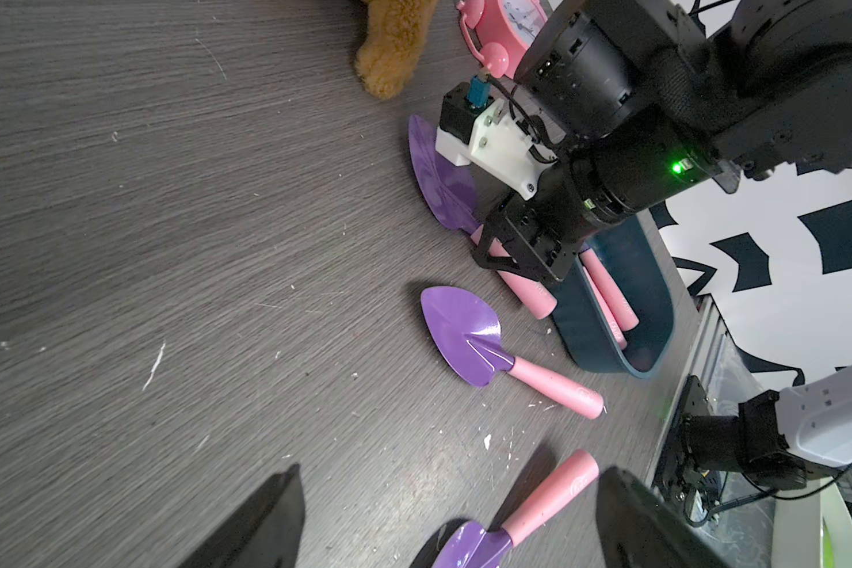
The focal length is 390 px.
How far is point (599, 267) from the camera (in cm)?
44.5
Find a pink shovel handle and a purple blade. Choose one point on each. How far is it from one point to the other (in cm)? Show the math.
Pink shovel handle: at (577, 471), depth ≈ 33.4 cm
Purple blade: at (446, 183), depth ≈ 36.0 cm
Offset across the image ≈ 26.4 cm
Depth offset = 36.0 - 33.4 = 2.6 cm
Total distance = √(offset across the image² + depth offset²) = √(26.4² + 2.6²) = 26.5 cm
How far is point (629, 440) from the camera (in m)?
0.451
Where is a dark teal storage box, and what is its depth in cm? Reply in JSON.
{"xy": [623, 248], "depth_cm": 48.0}
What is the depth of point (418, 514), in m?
0.273
